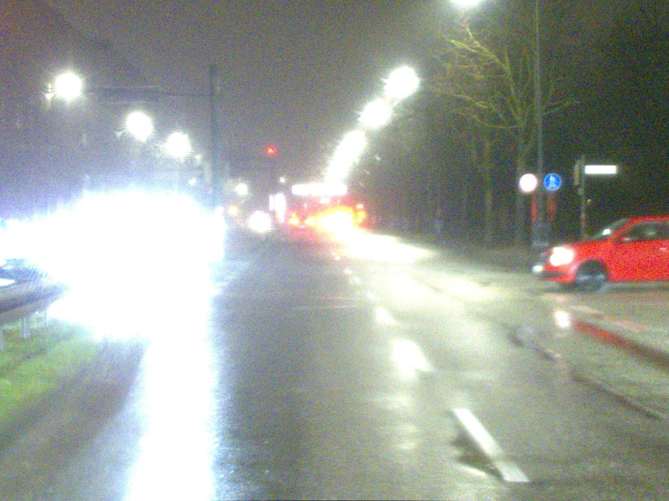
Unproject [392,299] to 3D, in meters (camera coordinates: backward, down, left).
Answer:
(-25.19, 0.86, -1.02)

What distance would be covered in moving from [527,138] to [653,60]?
18.9m

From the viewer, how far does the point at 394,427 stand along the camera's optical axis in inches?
422

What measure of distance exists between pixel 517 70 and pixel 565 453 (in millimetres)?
49718

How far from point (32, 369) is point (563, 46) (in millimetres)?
48509

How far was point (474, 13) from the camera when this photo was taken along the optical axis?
58860 millimetres

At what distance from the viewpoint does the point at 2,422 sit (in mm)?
9710

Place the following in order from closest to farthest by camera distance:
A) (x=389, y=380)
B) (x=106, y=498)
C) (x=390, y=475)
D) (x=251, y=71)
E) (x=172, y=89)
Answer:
(x=106, y=498), (x=390, y=475), (x=389, y=380), (x=251, y=71), (x=172, y=89)

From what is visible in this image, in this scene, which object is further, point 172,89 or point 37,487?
point 172,89

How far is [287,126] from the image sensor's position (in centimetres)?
4217

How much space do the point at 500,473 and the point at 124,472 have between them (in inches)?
91.3

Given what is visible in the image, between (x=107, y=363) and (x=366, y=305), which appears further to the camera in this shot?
(x=366, y=305)

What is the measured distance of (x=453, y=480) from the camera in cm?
857

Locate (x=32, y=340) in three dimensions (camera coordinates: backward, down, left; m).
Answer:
(-14.83, 0.93, 3.13)

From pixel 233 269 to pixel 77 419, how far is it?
31352mm

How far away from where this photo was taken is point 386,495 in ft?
27.1

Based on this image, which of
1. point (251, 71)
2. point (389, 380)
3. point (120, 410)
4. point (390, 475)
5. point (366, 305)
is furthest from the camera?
point (251, 71)

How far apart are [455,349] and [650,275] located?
1191cm

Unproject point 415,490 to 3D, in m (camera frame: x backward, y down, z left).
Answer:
(-8.32, 1.38, -0.47)

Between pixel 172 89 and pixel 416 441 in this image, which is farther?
pixel 172 89

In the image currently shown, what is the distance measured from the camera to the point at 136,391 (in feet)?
42.1

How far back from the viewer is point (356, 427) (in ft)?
35.5

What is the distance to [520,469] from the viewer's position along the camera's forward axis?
8.97 metres
